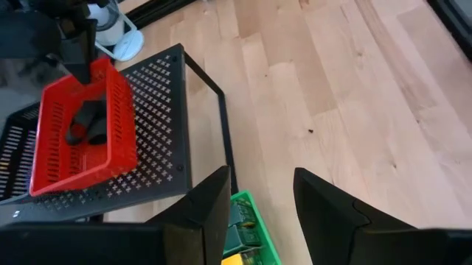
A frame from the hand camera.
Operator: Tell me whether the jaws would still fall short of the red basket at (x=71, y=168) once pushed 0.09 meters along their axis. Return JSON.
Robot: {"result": true}
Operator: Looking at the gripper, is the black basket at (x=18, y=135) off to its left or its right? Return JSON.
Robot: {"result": "left"}
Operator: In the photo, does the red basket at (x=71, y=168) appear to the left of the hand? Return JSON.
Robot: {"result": true}
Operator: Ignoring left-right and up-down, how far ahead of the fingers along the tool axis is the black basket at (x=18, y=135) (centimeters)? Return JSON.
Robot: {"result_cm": 25.3}
